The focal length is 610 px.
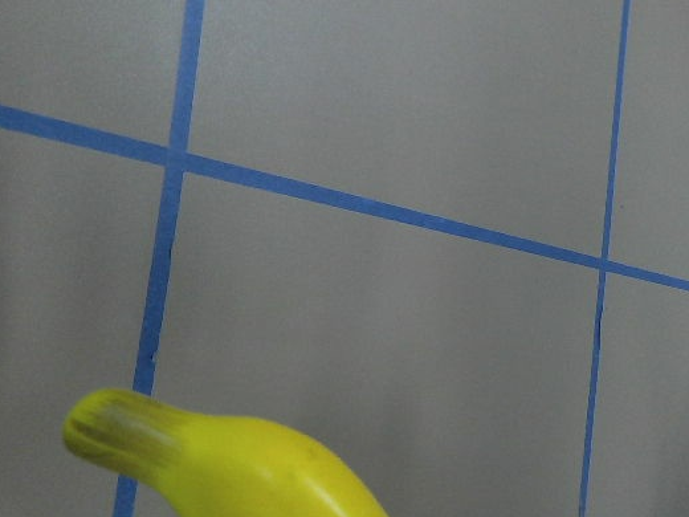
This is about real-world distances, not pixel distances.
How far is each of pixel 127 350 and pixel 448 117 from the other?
0.264 metres

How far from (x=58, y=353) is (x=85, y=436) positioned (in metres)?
0.127

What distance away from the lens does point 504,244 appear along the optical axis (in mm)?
466

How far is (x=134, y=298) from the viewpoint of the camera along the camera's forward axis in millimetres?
309

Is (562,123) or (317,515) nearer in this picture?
(317,515)

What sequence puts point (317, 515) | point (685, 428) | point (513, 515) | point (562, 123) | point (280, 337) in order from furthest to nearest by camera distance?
point (685, 428) > point (562, 123) > point (513, 515) > point (280, 337) > point (317, 515)

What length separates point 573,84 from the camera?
0.514 metres

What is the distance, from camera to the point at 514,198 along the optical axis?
473mm

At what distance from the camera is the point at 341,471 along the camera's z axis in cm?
11.1

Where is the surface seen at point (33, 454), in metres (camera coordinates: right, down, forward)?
(-0.143, 0.090, 0.282)

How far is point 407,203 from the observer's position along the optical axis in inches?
16.20

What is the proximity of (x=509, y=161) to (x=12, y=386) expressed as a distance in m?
0.361

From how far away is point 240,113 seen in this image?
34.2 cm

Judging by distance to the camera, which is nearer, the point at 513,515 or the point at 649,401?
the point at 513,515

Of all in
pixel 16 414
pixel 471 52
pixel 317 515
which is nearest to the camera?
pixel 317 515

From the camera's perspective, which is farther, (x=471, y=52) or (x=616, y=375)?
(x=616, y=375)

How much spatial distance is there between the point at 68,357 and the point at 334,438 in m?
0.165

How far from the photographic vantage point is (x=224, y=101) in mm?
336

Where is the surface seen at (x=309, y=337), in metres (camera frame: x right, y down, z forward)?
(-0.021, 0.047, 0.367)

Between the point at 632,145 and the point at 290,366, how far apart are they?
1.311 feet

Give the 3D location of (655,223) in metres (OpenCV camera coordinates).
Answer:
(0.300, -0.034, 0.591)

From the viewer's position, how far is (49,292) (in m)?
0.287
